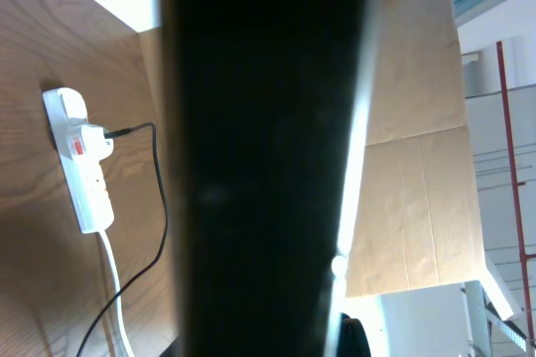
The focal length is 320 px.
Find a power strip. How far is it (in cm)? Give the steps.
Pixel: (84, 148)
Edges: (69, 89), (107, 226)
Apparent size = sqrt((107 - 69)**2 + (226 - 89)**2) = 142 px
Real size ~ 20.1 cm
Distance from the camera = focal length * real size / apparent size = 320 * 20.1 / 142 = 45.3 cm
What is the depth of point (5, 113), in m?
0.360
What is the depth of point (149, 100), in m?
0.815
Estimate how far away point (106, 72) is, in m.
0.619
